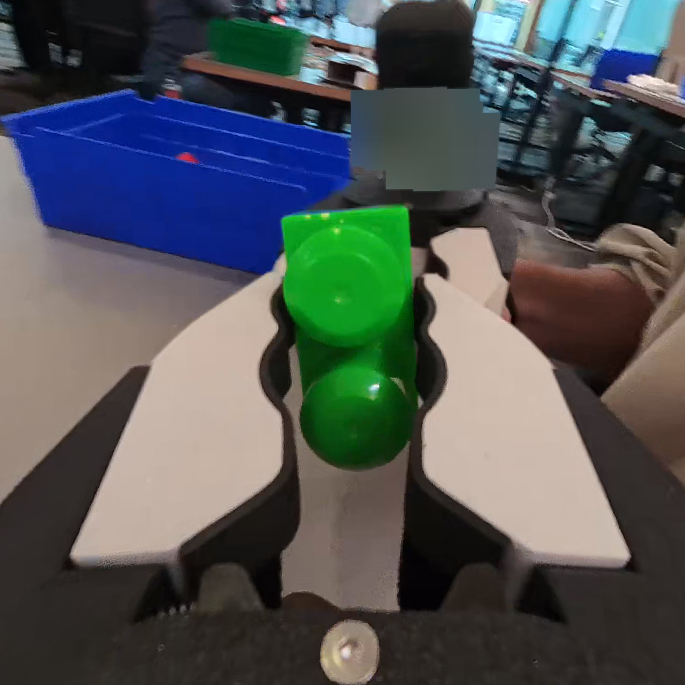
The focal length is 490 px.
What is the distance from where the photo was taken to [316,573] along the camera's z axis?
25.3cm

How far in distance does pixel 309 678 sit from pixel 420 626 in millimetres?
12

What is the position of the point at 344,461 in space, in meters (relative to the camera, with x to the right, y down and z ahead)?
(0.001, 0.028, 0.116)

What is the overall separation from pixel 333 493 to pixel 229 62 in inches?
68.40

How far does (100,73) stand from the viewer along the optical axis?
223.1cm

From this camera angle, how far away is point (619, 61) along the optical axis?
2.642 m

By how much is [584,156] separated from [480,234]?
4.284 metres

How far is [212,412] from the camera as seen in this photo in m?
0.084

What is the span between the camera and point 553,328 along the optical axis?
37.6 centimetres

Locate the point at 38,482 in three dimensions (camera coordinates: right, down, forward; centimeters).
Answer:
(-4.4, 2.0, 7.4)

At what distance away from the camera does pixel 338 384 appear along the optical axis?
0.110m

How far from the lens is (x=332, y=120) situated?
1.817 m

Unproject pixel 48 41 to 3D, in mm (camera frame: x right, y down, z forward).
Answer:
(-1926, -1990, 3154)

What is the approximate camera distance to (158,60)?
6.691 feet

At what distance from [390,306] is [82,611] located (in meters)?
0.071

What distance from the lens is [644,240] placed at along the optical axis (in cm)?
42.5
